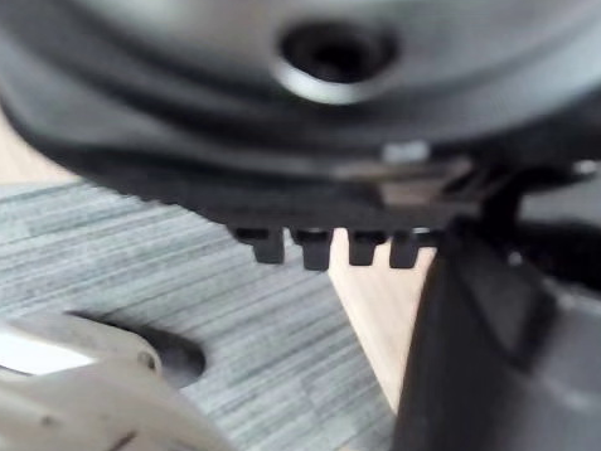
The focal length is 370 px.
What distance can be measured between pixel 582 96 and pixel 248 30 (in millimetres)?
38

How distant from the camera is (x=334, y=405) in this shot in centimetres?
54.3

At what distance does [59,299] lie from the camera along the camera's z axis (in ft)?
1.648

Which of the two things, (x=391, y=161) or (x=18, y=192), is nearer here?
(x=391, y=161)

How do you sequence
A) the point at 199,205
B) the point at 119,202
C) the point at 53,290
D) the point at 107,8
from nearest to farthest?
the point at 107,8 → the point at 199,205 → the point at 53,290 → the point at 119,202

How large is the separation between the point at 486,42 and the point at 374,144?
1.7 cm

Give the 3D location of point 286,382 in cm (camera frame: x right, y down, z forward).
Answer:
(-2.2, 23.4, 53.7)

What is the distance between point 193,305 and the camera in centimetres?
54.3

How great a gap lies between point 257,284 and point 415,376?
53.0cm

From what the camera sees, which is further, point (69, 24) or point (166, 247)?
point (166, 247)

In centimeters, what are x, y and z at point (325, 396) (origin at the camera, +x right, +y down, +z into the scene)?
(3.7, 26.2, 54.4)

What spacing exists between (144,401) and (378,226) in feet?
0.540

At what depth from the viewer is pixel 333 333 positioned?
586 mm

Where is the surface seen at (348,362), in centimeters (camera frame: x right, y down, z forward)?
(7.5, 22.1, 57.5)

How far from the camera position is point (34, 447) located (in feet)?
0.385

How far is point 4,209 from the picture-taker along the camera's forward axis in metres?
0.527

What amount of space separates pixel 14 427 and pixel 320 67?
149 mm

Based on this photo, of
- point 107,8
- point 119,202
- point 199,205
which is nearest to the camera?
point 107,8

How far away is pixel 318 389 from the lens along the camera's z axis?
54.5 cm

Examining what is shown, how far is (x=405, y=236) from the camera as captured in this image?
9.5 centimetres

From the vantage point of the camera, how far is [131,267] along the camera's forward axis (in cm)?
54.1

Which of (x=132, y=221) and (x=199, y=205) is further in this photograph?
(x=132, y=221)
